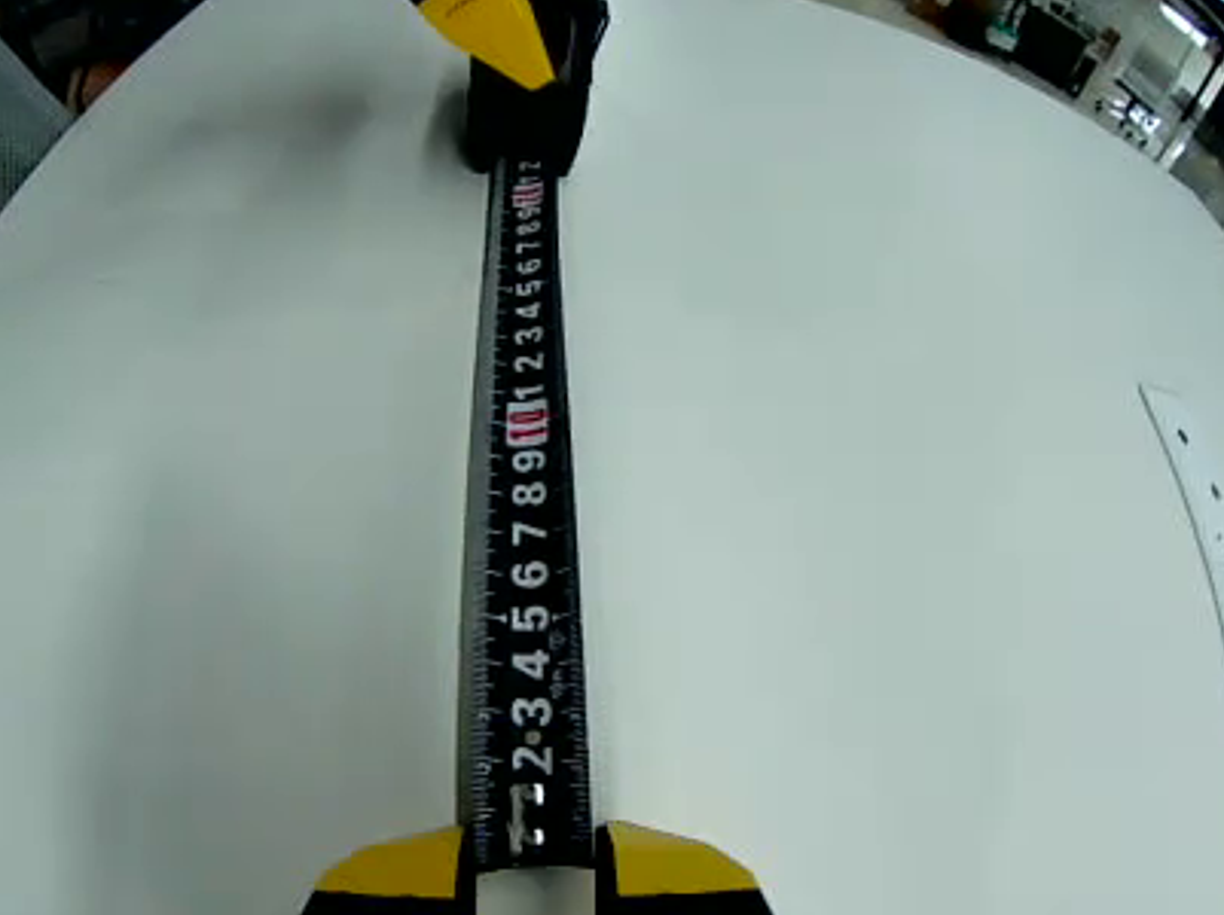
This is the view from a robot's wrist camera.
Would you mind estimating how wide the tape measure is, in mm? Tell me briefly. Just about 23 millimeters.
